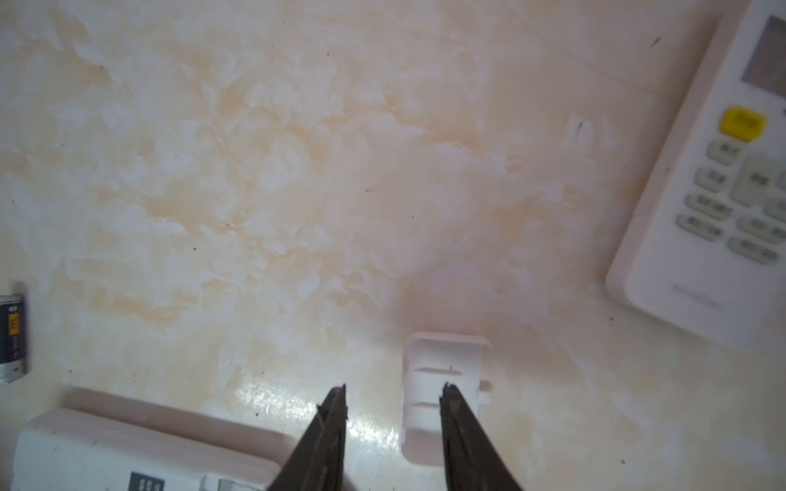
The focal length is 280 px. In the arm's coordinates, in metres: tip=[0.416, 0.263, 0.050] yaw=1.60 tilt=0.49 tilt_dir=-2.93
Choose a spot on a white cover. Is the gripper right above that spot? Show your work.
White cover: at (442, 369)
Going straight down, the gripper lands at: (395, 358)
Gap right in the picture ≈ 0.023 m
Gap up in the picture ≈ -0.005 m
Picture right, in the arm's axes = (cos(yaw), sin(yaw)) = (cos(1.60), sin(1.60)) = (-0.029, 1.000)
Picture up, in the arm's axes = (-sin(yaw), cos(yaw)) = (-1.000, -0.029)
Move = gap right × picture right + gap up × picture up = 0.023 × (-0.029, 1.000) + (-0.005) × (-1.000, -0.029) = (0.004, 0.023) m
Goal = tip + move = (0.416, 0.263) + (0.004, 0.023) = (0.420, 0.286) m
Distance to move = √(0.004² + 0.023²) = 0.023 m
Lined up (within 0.02 m)? 0.023 ≥ 0.02, so no
